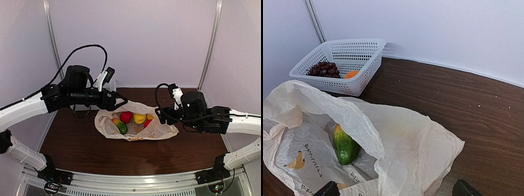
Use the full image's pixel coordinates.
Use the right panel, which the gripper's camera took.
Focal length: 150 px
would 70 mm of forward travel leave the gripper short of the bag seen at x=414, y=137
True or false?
True.

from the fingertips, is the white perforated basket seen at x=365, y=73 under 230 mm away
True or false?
False.

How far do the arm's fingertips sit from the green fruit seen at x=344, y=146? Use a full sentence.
The straight-line distance between the gripper tips and the green fruit seen at x=344, y=146 is 272 mm.

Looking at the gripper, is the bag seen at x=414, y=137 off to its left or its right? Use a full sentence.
To center on the bag seen at x=414, y=137, the arm must translate right.

